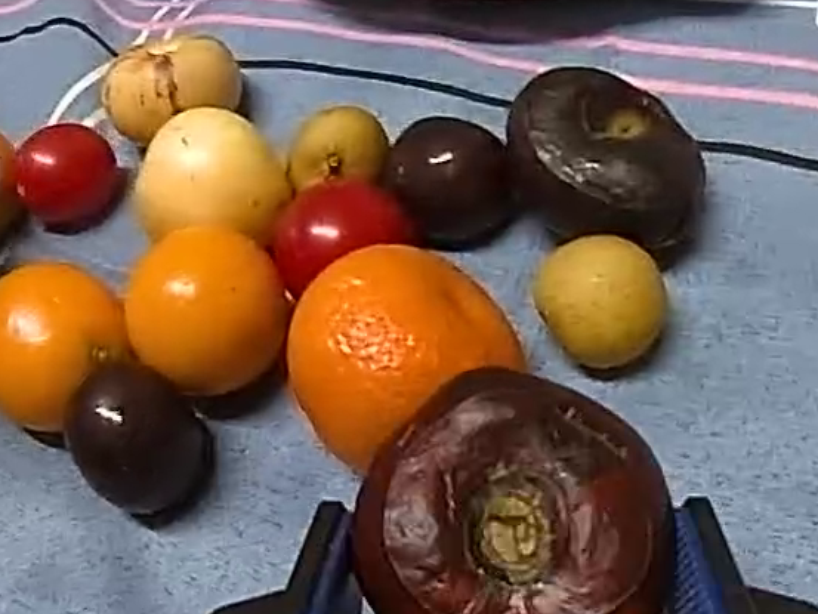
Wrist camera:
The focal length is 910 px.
Sliding the pale yellow fruit located at (602, 301) over to the dark purple fruit located at (445, 167) would move it in the image in this vertical direction: up.
To place the dark purple fruit located at (445, 167) at the pale yellow fruit located at (602, 301), the robot would have to move it horizontally to the right in the image.
If the pale yellow fruit located at (602, 301) were picked up and set down at the orange fruit located at (388, 321), it would have traveled across the image to the left.
For the dark purple fruit located at (445, 167) versus the orange fruit located at (388, 321) in the camera frame, the vertical direction is up.
